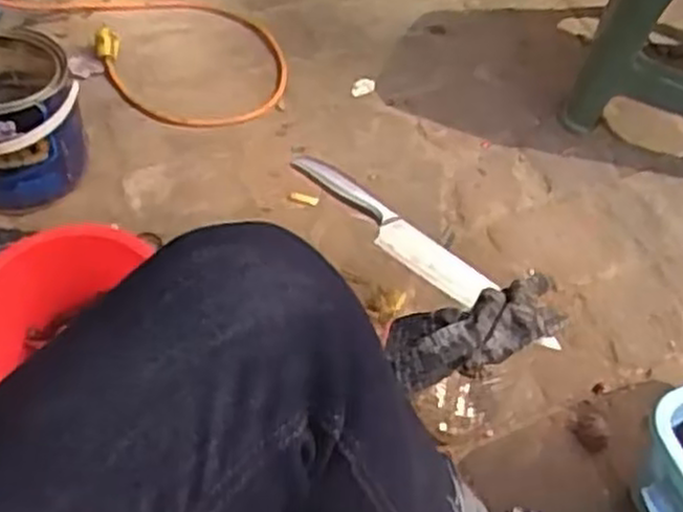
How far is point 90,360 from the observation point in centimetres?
36.1

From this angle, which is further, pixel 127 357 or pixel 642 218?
pixel 642 218

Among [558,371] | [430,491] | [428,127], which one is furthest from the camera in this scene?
[428,127]

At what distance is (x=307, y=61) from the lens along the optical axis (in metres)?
1.16

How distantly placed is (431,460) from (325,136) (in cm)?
61.0

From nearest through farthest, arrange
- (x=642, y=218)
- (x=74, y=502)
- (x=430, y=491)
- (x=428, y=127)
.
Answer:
(x=74, y=502) → (x=430, y=491) → (x=642, y=218) → (x=428, y=127)

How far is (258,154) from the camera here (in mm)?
1037

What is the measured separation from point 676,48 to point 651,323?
44.9 centimetres

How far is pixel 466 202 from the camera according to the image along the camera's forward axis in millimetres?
976

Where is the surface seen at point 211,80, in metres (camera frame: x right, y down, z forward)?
(-0.175, -0.236, 1.100)

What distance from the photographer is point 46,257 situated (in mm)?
786

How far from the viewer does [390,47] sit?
1.15m

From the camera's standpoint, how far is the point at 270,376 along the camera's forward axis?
358 millimetres

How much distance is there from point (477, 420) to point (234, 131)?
48.8cm

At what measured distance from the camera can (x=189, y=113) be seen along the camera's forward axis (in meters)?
1.07

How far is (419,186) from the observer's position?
97.3 centimetres

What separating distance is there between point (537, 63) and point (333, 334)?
0.81m

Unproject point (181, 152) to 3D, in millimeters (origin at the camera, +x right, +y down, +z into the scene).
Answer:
(-201, -130, 1034)

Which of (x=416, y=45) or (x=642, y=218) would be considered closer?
(x=642, y=218)

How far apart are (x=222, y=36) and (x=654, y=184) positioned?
0.61m

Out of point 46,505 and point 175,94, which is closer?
point 46,505

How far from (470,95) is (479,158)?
10.1cm

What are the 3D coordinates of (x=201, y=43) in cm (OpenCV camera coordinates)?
(-19.5, -29.8, 114.8)
